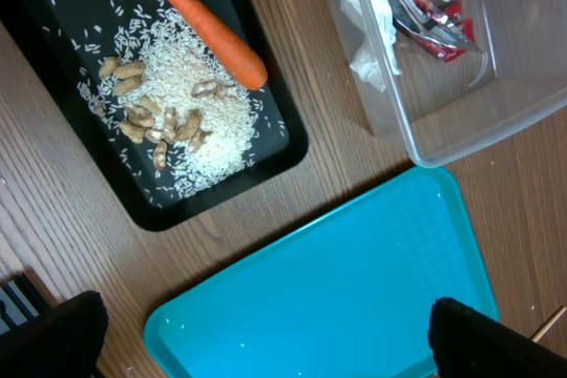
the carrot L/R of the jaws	left
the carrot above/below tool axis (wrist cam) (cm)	4.5 up
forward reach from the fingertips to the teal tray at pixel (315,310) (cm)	25.0
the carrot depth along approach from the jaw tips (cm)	26.0
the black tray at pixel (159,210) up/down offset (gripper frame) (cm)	10.5 down
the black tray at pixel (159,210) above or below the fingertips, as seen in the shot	above
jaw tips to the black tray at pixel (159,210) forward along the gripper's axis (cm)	24.2
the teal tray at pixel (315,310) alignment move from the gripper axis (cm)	5.9 right and 25.4 down
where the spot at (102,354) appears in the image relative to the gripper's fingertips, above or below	below
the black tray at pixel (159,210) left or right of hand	left
